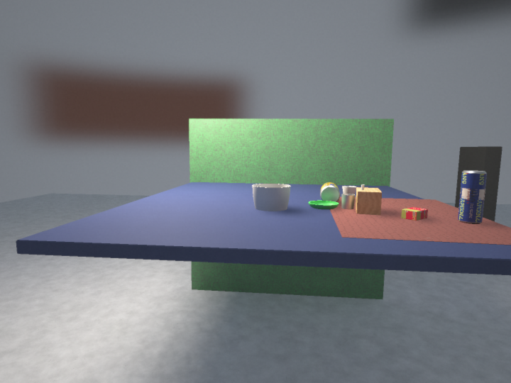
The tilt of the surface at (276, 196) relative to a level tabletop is 84°.
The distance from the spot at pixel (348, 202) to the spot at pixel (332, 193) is 8.8 centimeters.
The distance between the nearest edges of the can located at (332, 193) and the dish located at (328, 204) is 1.1 centimeters.
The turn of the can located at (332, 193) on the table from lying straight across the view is 78°.
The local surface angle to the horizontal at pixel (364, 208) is 90°.
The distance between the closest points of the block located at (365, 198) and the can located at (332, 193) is 6.0 centimeters.
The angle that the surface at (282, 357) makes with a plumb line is 90°.
